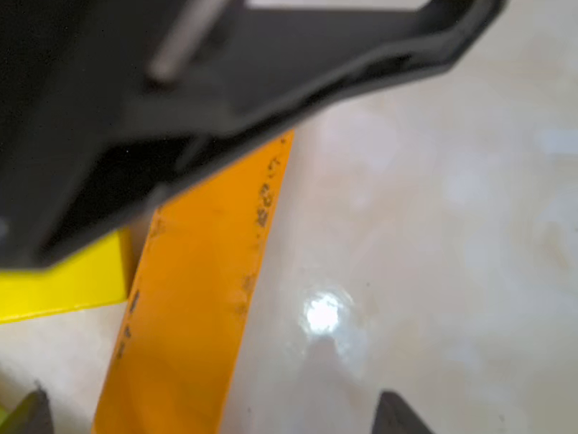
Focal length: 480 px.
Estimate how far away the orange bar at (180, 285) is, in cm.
11.6
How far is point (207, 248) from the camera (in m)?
0.117
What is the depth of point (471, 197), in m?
0.132
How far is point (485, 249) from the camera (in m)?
0.130
